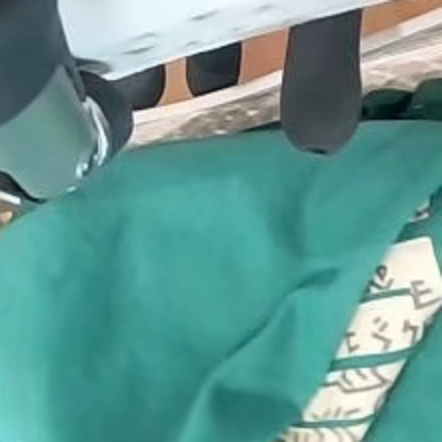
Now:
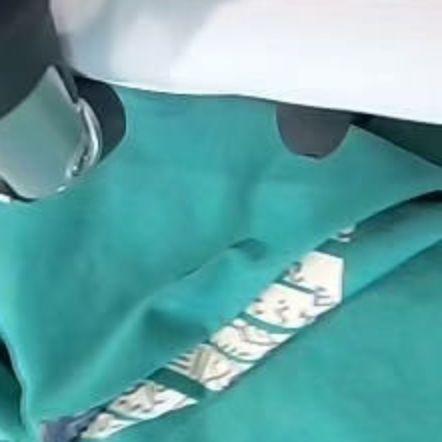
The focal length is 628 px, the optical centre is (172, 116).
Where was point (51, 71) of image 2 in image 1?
on the gripper
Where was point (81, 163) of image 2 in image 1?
on the gripper
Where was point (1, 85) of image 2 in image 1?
on the gripper
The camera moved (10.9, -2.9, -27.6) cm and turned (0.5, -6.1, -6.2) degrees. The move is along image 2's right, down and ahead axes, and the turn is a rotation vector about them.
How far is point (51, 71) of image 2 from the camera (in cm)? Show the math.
Same point in image 1: it moves with the camera, so can't triangulate
Depth by eye ≈ 8.1 cm
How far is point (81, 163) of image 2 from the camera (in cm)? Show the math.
Same point in image 1: it moves with the camera, so can't triangulate
Depth by eye ≈ 9.5 cm
